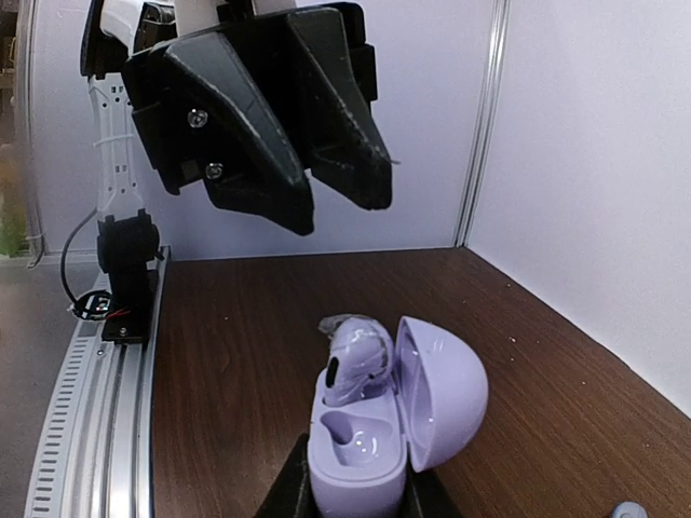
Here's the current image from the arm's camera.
In terms of distance to the camera, between the spot at pixel (327, 39) and the spot at pixel (267, 471) the larger belongs to the spot at pixel (267, 471).
Compared with the spot at pixel (455, 396), the spot at pixel (427, 179) is farther from the lens by 31.1 inches.
Comparing the spot at pixel (213, 386) with the spot at pixel (64, 447), the nearer to the camera is the spot at pixel (64, 447).
The segment joining the spot at pixel (64, 447) and the spot at pixel (213, 386) has a length of 7.4 inches.
distance from the spot at pixel (267, 471) to the spot at pixel (427, 179) is roughly 28.5 inches
The actual distance between the spot at pixel (455, 396) and the spot at pixel (122, 315) is close to 20.6 inches.
